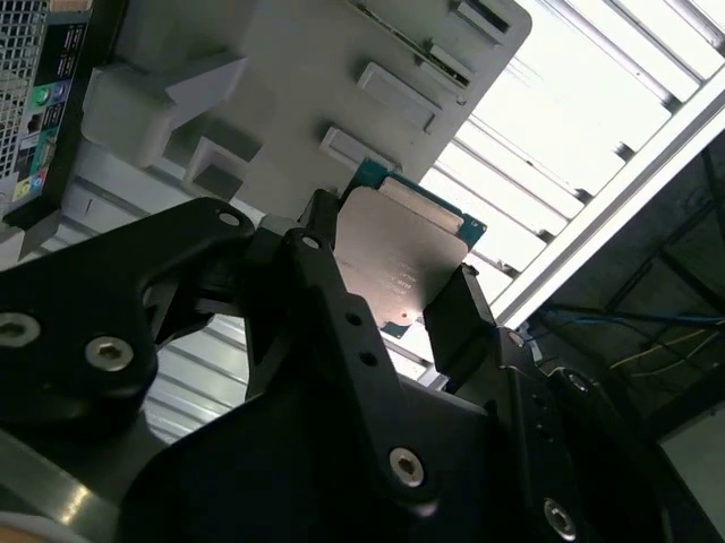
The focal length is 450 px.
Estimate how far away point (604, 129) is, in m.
0.308
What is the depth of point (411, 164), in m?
0.316
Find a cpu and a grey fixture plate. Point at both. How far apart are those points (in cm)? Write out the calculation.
Cpu: at (398, 242), depth ≈ 13.9 cm
Grey fixture plate: at (296, 67), depth ≈ 28.7 cm
Difference in the image plane ≈ 13.3 cm
Depth difference = 28.7 − 13.9 = 14.8 cm
Straight-line distance = √(difference in the image plane² + depth difference²) = √(13.3² + 14.8²) = 19.9 cm
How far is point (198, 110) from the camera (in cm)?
24.6
